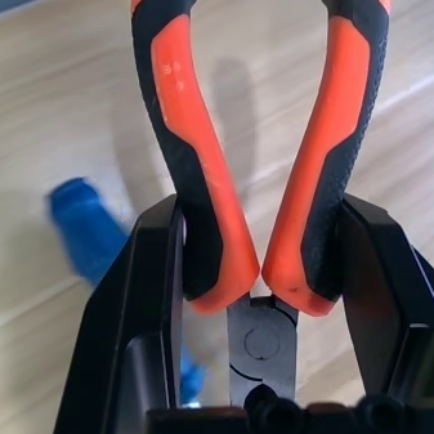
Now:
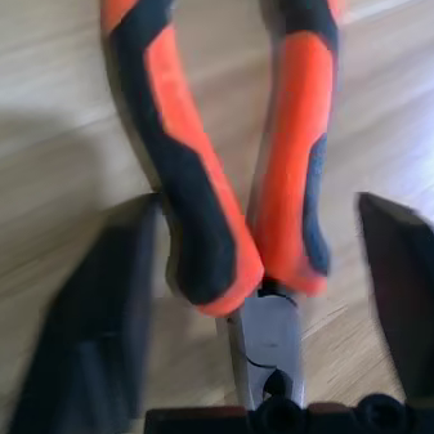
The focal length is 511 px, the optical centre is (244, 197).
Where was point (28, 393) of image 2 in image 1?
on the gripper
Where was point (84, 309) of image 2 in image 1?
on the gripper
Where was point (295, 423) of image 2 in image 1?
on the gripper
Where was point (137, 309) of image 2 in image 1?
on the gripper
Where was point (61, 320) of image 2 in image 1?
on the gripper
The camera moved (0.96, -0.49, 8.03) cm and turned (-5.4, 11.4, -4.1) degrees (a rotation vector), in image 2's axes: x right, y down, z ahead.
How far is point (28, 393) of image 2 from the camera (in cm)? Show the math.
Match in image 1: it moves with the camera, so can't triangulate
Depth ≈ 7.4 cm
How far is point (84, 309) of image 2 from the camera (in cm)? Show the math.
Match in image 1: it moves with the camera, so can't triangulate
Depth ≈ 8.6 cm
